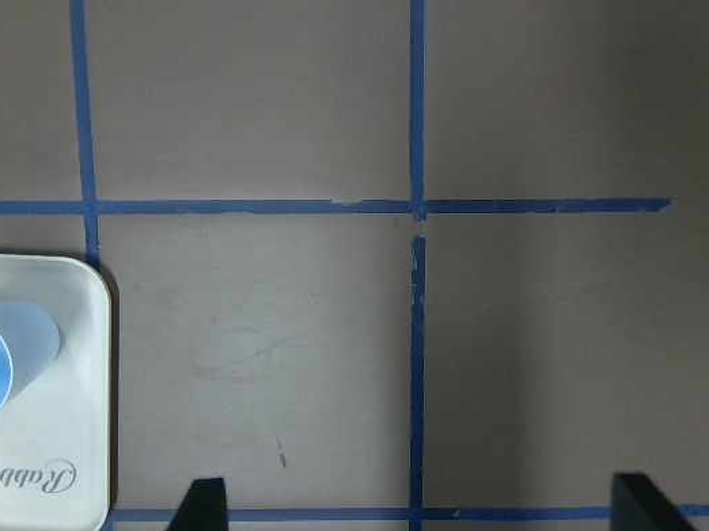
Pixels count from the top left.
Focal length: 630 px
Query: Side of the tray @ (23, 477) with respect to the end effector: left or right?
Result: Left
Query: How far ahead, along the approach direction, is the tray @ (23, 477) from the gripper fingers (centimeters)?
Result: 30.7 cm
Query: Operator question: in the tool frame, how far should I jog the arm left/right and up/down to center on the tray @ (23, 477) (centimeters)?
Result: 27.8 cm left, 14.3 cm down
